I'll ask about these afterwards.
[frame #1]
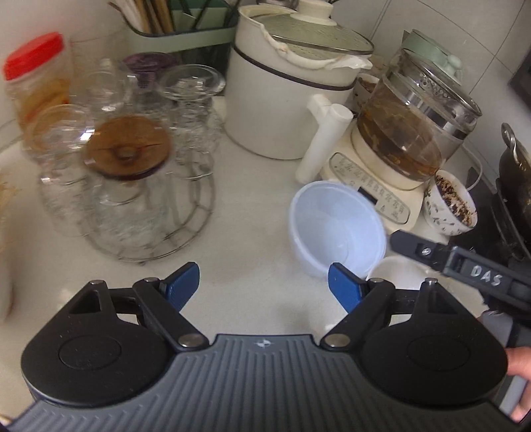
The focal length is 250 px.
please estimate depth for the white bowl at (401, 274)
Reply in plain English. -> From the lens, the white bowl at (401, 274) is about 0.252 m away.
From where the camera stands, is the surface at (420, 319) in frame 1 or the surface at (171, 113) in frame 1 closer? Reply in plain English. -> Between the surface at (420, 319) in frame 1 and the surface at (171, 113) in frame 1, the lens is nearest to the surface at (420, 319) in frame 1.
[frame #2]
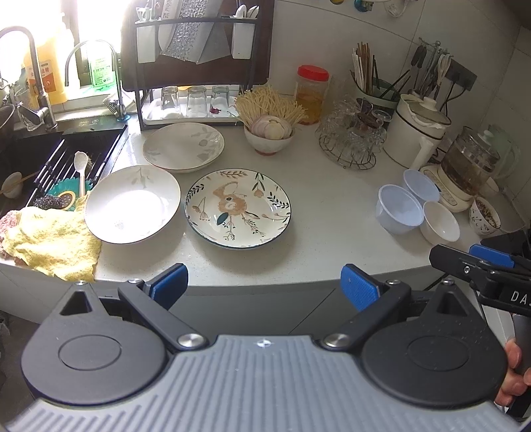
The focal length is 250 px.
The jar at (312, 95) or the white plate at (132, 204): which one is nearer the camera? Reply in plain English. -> Of the jar at (312, 95) and the white plate at (132, 204), the shallower in depth is the white plate.
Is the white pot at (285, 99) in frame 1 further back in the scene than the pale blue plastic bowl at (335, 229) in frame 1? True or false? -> false
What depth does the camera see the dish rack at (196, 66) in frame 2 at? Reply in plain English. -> The distance from the camera to the dish rack at (196, 66) in frame 2 comes out to 0.557 m.
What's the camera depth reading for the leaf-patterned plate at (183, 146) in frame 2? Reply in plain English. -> The leaf-patterned plate at (183, 146) in frame 2 is at a depth of 0.550 m.
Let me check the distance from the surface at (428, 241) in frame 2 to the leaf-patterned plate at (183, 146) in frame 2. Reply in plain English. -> A straight line from the surface at (428, 241) in frame 2 to the leaf-patterned plate at (183, 146) in frame 2 would be 0.604 m long.
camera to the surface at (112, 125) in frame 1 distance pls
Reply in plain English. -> Seen from the camera, the surface at (112, 125) in frame 1 lies at a depth of 0.134 m.
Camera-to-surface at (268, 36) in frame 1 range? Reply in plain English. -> Looking through the camera, the surface at (268, 36) in frame 1 is about 0.206 m away.
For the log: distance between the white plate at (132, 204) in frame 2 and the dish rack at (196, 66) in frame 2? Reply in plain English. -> The distance from the white plate at (132, 204) in frame 2 to the dish rack at (196, 66) in frame 2 is 0.393 m.
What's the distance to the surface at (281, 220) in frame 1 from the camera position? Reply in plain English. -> The distance from the camera to the surface at (281, 220) in frame 1 is 0.295 m.
